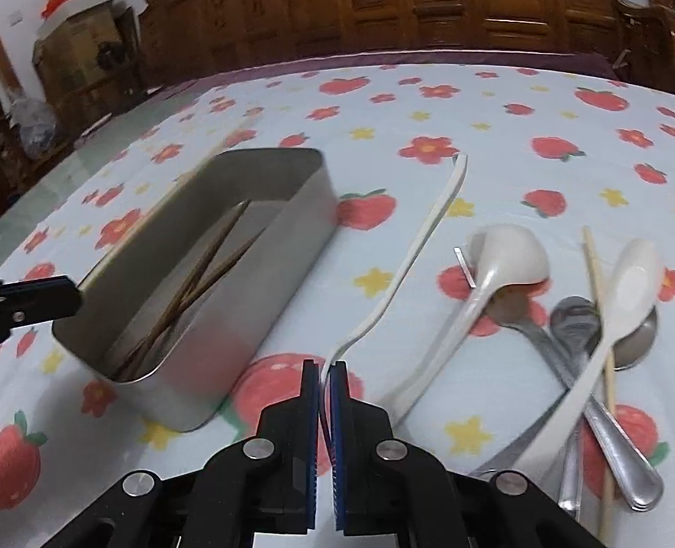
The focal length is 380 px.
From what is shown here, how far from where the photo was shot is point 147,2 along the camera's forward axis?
1411mm

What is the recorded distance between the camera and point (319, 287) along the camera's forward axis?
0.809 feet

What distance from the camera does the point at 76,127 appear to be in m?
1.467

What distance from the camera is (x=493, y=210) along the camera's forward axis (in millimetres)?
264

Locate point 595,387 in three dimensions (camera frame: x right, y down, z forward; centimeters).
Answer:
(12.8, 5.5, 15.3)

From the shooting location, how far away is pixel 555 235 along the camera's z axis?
0.233 meters

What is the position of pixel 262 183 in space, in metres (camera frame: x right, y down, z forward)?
(-0.064, -0.078, 0.320)

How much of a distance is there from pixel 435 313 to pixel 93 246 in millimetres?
372

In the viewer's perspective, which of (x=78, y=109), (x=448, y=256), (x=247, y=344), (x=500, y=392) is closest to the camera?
(x=500, y=392)

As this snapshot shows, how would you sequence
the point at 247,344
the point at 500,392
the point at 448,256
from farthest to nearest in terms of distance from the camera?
the point at 448,256, the point at 247,344, the point at 500,392

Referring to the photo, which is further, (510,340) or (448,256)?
(448,256)

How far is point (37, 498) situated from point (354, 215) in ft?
1.033

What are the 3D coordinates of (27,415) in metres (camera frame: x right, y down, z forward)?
(-0.243, 0.111, 0.213)

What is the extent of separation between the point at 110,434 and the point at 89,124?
1.871m

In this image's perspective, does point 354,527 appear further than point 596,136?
No

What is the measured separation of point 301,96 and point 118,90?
162.0cm

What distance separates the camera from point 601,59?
0.772 m

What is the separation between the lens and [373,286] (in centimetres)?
23.8

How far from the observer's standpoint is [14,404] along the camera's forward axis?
0.732ft

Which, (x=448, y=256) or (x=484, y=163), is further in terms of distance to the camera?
(x=484, y=163)

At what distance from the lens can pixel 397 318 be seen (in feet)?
0.709

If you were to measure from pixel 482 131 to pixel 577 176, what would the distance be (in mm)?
116

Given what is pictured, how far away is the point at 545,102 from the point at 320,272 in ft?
1.183
